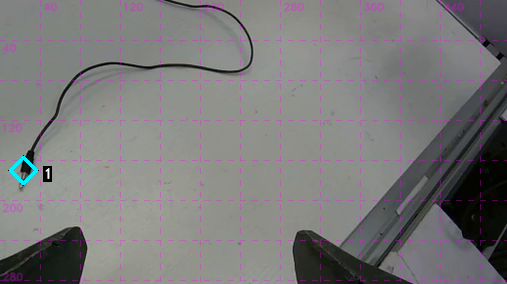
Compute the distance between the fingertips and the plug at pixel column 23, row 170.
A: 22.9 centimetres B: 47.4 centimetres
A
